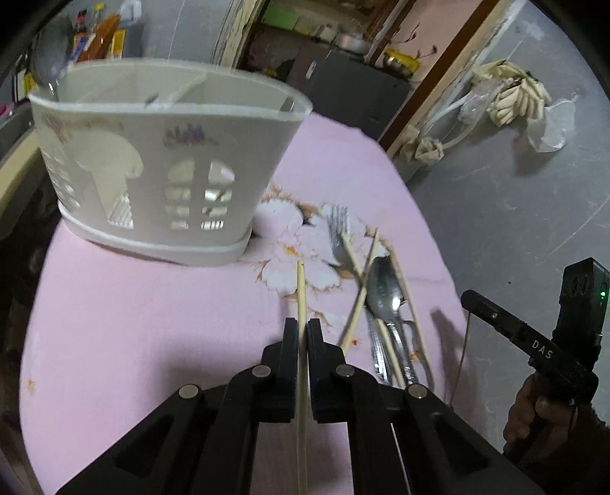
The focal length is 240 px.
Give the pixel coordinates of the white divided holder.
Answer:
(160,164)

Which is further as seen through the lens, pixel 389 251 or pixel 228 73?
pixel 389 251

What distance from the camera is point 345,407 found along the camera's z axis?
0.066m

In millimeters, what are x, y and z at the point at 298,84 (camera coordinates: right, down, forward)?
(-17, -955, 964)

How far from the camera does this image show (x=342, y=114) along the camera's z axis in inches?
38.96

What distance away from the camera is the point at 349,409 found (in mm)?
65

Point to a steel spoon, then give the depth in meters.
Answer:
[386, 291], 0.190 meters

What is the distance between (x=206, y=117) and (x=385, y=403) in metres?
0.122

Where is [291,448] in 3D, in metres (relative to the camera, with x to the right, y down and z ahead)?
(-0.007, 0.123, 0.122)

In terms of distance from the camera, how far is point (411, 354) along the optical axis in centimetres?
19.5

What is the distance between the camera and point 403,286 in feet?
0.787

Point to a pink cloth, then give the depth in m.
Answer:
(134, 343), 0.119 m

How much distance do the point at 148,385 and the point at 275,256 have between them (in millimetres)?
141

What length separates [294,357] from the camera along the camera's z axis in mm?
87

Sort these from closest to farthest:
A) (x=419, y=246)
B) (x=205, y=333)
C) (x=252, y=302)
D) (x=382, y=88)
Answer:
(x=205, y=333), (x=252, y=302), (x=419, y=246), (x=382, y=88)

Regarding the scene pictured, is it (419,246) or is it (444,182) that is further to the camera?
(444,182)

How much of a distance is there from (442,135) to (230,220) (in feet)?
2.974

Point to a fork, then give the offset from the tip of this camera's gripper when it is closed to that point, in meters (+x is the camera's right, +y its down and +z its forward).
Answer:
[340, 238], offset (0.040, -0.062, 0.105)

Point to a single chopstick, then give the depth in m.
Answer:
(301, 293), 0.138 m

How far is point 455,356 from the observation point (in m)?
0.216

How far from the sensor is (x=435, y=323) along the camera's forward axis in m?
0.227

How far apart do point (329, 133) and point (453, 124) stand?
24.43 inches
